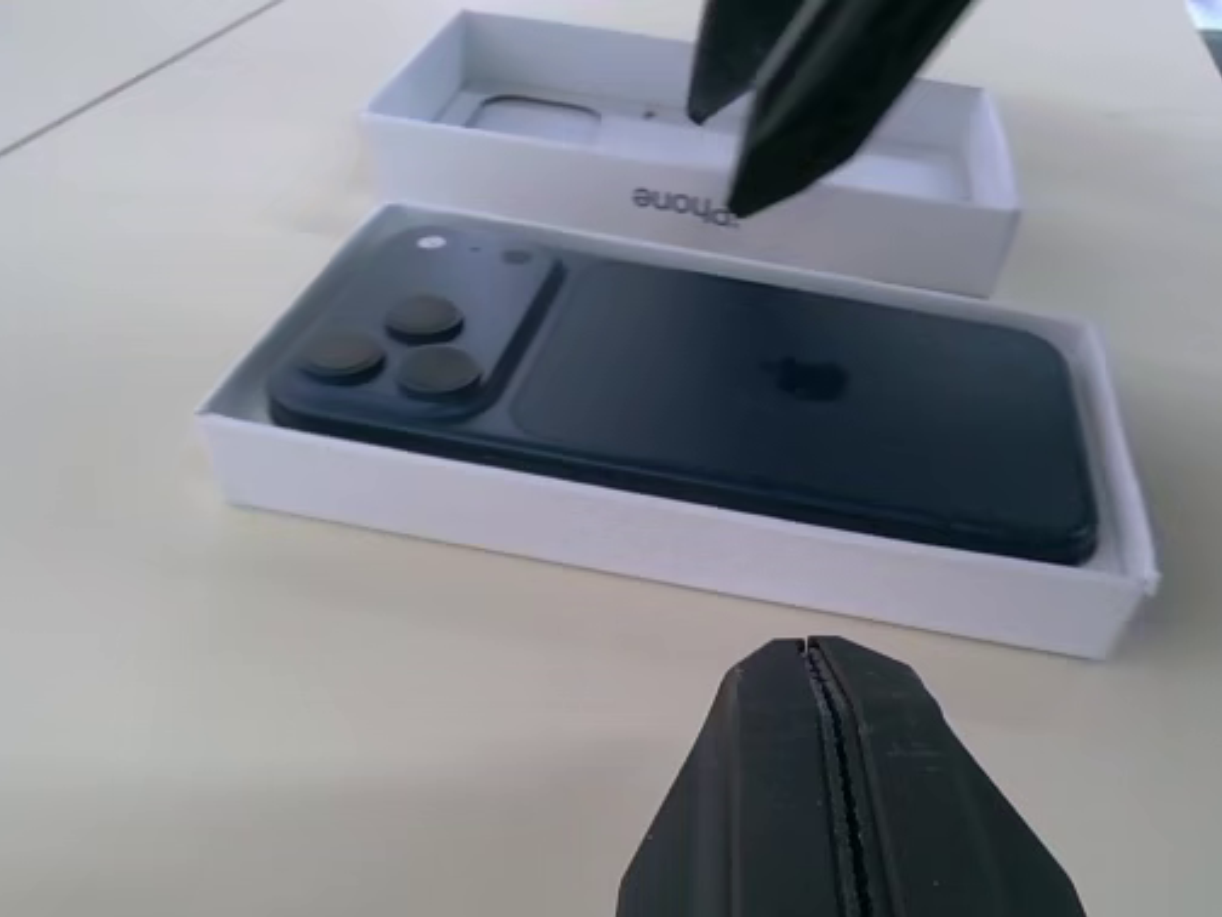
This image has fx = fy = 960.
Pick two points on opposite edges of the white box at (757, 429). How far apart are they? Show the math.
Real size ≈ 17.2 cm
Edge pixels: (261, 340), (1139, 498)
Size in pixels = √((1139 - 261)² + (498 - 340)²) = 892 px
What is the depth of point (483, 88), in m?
0.31
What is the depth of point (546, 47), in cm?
30.2
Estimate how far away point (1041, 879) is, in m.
0.07
